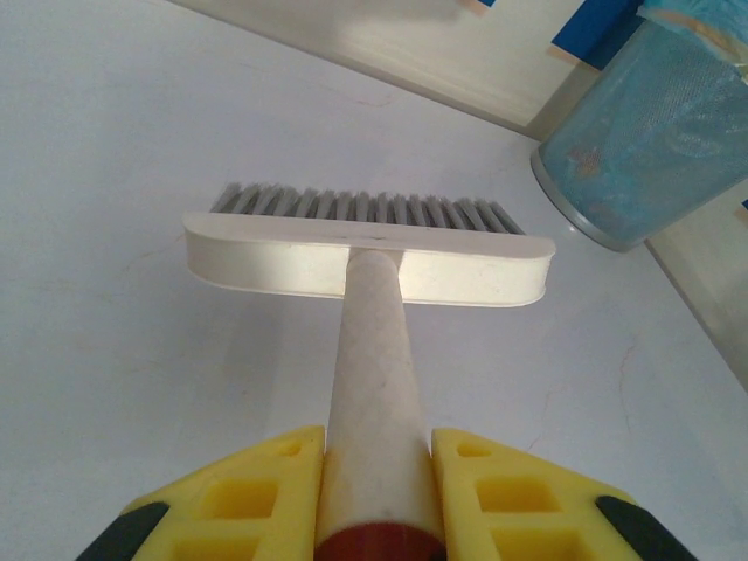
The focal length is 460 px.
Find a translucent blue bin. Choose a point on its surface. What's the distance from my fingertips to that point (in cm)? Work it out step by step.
Where the fingertips would meet: pixel (382, 450), depth ≈ 9.4 cm
Translucent blue bin: pixel (652, 143), depth ≈ 54.0 cm
Forward = object depth − fingertip depth = 54.0 − 9.4 = 44.6 cm
Right of the fingertips ≈ 32.8 cm
Down from the fingertips ≈ -19.7 cm
Distance = √(forward² + right² + down²) = √(44.6² + 32.8² + (-19.7)²) = 58.8 cm
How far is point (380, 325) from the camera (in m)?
0.126
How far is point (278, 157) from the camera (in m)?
0.407
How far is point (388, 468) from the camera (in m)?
0.080
